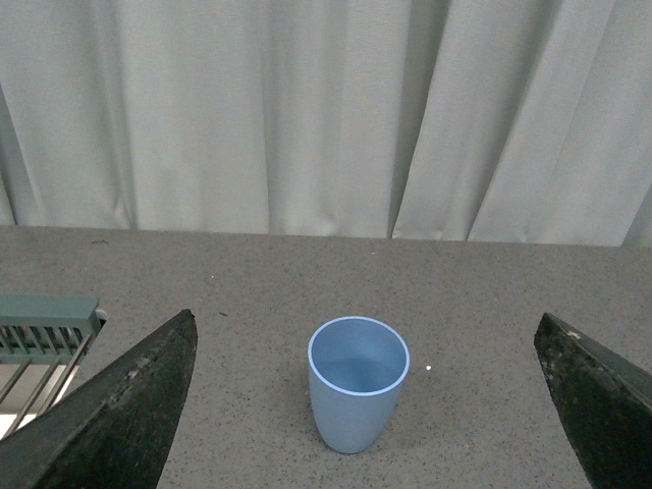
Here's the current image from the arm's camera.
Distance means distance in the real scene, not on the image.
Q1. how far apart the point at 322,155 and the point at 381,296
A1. ~218 mm

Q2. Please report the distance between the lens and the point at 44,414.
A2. ~66 mm

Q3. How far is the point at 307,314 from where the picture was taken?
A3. ~508 mm

